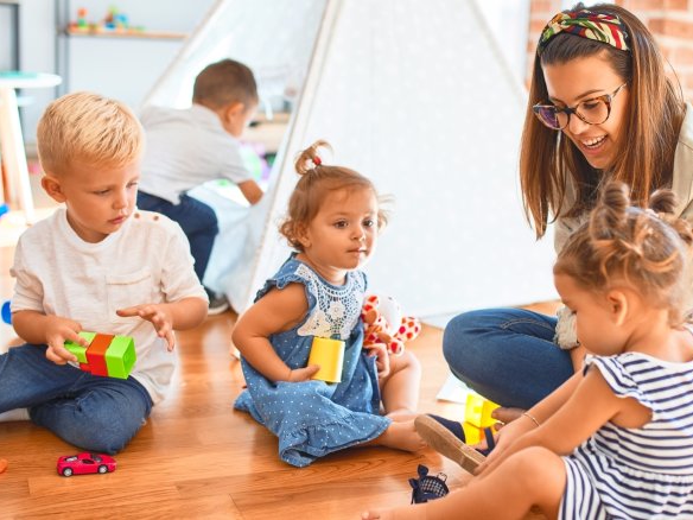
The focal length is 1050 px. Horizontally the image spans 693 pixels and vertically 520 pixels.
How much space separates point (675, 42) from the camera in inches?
130

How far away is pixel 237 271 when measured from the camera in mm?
2516

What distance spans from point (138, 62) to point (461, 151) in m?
3.30

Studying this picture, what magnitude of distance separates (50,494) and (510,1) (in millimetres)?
2861

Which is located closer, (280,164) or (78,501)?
(78,501)

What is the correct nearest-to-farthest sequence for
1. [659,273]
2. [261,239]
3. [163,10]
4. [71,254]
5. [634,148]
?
1. [659,273]
2. [634,148]
3. [71,254]
4. [261,239]
5. [163,10]

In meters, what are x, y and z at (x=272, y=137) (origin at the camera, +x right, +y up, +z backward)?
(-0.36, 0.59, -5.11)

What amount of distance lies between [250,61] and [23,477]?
1.54 meters

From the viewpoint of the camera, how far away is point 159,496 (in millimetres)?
1524

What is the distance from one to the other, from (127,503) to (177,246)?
0.47 m

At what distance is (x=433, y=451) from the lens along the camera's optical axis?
5.58 feet

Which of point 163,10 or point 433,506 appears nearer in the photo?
point 433,506

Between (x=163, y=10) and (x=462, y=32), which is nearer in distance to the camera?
(x=462, y=32)

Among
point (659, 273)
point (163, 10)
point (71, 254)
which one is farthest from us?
point (163, 10)

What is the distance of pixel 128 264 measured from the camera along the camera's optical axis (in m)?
1.75

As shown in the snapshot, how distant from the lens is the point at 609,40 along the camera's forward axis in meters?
1.43

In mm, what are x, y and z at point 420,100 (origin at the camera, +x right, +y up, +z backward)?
(176, 378, -2495)

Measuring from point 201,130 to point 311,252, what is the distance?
0.94m

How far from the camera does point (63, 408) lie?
1717 millimetres

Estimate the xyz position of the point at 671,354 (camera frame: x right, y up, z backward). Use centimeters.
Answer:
(38, -11, -123)

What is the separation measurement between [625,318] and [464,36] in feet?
4.71

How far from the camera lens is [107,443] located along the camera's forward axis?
166 cm

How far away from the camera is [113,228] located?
1712 millimetres
